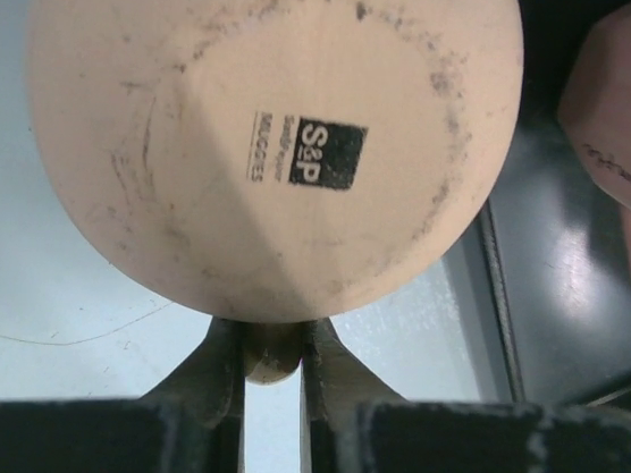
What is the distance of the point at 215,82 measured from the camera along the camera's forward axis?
2.89 inches

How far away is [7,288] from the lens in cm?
17.2

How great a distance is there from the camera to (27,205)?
0.518ft

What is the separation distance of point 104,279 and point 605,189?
0.182 metres

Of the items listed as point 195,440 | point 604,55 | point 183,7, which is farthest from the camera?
point 604,55

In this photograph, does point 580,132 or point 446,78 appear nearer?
point 446,78

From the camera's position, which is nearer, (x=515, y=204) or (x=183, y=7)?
(x=183, y=7)

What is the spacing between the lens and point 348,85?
76 millimetres

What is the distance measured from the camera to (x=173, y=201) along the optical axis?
0.271 ft

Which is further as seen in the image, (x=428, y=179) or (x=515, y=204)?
(x=515, y=204)

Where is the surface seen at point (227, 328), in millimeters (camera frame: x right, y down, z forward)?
(-20, 21, 111)

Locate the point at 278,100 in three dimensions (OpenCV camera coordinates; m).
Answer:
(-0.006, -0.021, 0.076)

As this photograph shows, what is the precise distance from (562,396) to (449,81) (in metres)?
0.306

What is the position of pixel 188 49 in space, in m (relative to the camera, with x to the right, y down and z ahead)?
(-0.019, -0.027, 0.071)

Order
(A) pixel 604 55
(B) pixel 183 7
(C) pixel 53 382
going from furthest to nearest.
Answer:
1. (C) pixel 53 382
2. (A) pixel 604 55
3. (B) pixel 183 7

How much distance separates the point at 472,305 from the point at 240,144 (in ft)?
0.652

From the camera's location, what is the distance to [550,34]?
0.177m

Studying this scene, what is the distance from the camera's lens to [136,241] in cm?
8.7

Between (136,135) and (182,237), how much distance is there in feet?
0.064

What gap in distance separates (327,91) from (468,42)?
0.024 metres

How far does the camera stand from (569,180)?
21.8 cm

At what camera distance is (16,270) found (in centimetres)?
16.9
